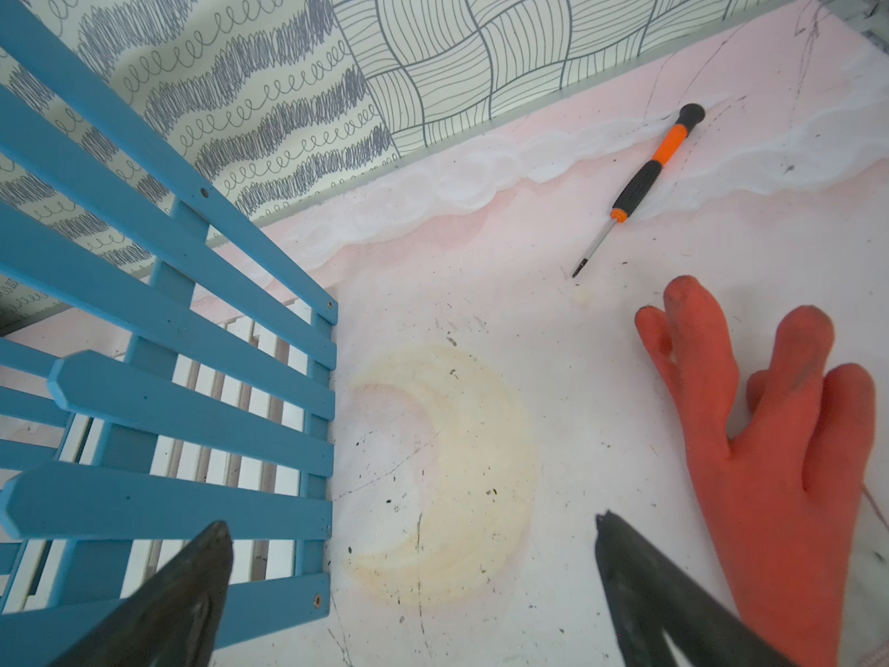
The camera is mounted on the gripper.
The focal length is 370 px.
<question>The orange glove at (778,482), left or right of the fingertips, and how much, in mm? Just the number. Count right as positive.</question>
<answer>151</answer>
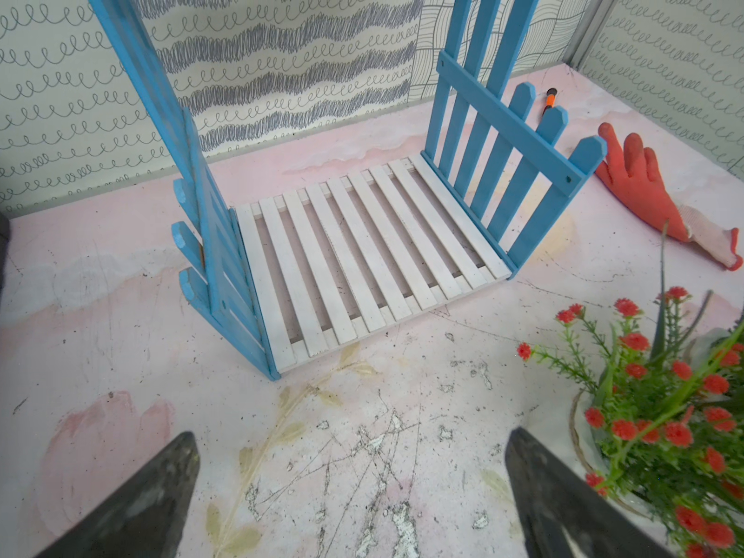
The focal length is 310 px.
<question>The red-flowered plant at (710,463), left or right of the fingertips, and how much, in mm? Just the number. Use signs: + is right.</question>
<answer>160</answer>
